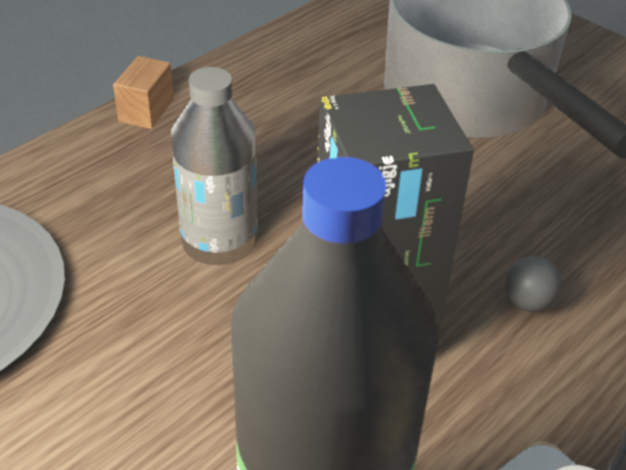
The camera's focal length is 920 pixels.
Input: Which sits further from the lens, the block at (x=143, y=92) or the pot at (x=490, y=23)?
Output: My answer is the pot.
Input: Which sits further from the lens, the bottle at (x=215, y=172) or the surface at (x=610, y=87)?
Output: My answer is the surface at (x=610, y=87).
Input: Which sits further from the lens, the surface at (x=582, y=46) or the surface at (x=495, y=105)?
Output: My answer is the surface at (x=582, y=46).
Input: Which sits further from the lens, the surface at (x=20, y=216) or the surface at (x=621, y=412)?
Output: My answer is the surface at (x=20, y=216).
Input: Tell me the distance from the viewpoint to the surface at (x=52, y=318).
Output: Somewhere near 692 millimetres.
